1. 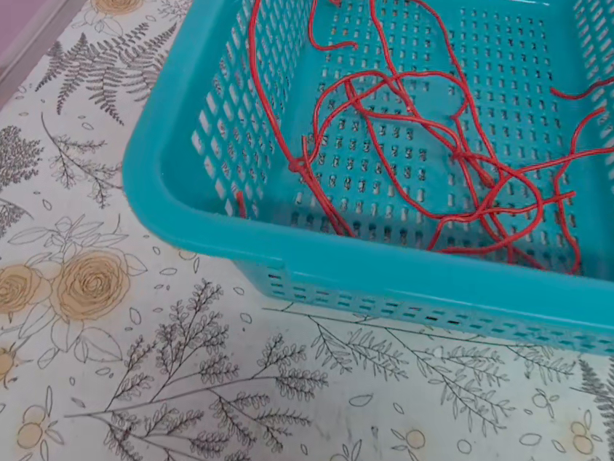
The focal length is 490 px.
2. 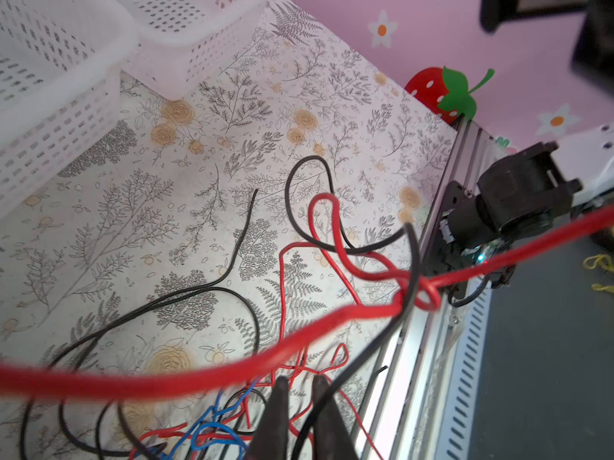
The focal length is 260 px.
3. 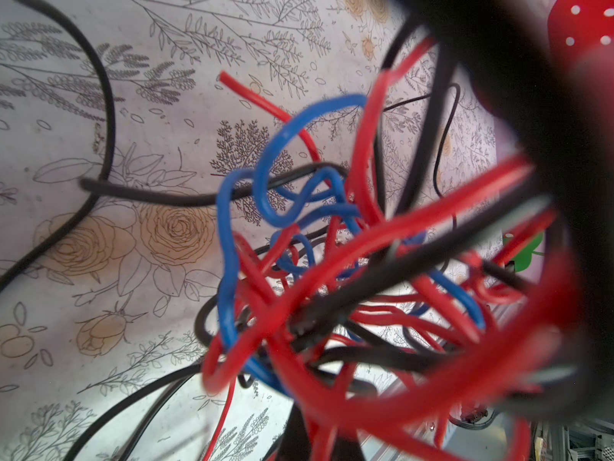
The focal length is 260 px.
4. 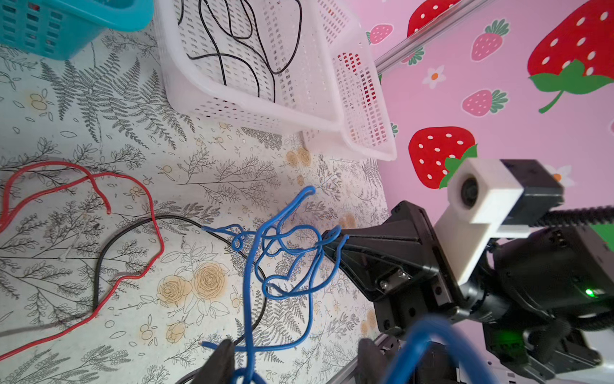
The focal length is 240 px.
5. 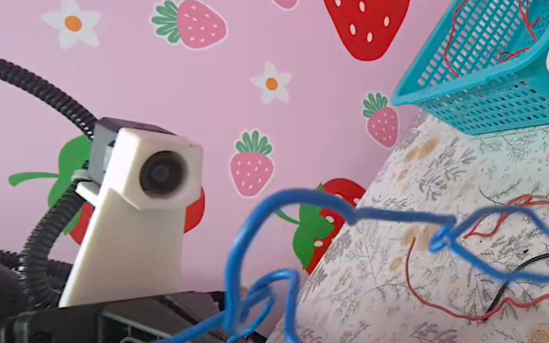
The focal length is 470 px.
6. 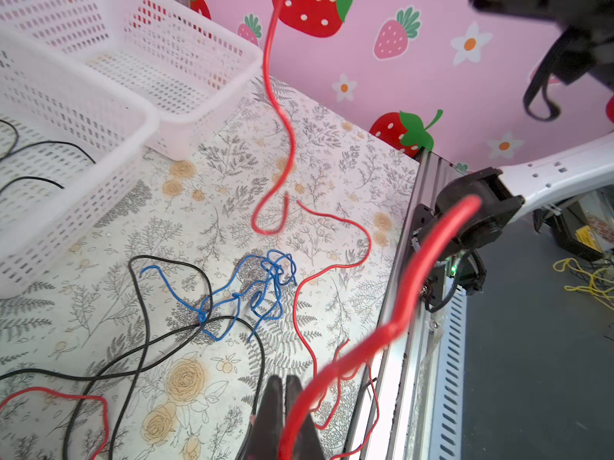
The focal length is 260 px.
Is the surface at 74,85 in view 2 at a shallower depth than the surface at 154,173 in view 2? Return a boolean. true
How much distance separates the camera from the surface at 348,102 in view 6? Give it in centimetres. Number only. 68.4
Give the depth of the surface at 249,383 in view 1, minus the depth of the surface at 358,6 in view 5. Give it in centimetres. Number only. -58.2
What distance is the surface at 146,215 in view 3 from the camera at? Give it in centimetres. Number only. 13.7
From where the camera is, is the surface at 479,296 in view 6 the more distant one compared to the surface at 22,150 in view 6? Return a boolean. true
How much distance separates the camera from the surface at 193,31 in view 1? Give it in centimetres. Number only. 20.5
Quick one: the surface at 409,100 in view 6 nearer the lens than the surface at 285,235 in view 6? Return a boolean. false
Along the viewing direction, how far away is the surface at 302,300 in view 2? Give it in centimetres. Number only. 29.2
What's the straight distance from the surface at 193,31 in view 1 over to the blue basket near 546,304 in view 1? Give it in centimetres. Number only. 16.6
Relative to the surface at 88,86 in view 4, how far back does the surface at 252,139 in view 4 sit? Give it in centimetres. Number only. 14.9
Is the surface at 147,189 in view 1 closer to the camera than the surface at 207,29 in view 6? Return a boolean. true
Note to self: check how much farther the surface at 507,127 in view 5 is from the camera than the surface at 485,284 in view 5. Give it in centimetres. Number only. 10.3
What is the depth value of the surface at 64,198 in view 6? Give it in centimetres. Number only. 20.7
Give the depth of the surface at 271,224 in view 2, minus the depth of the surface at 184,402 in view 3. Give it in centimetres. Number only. 17.6
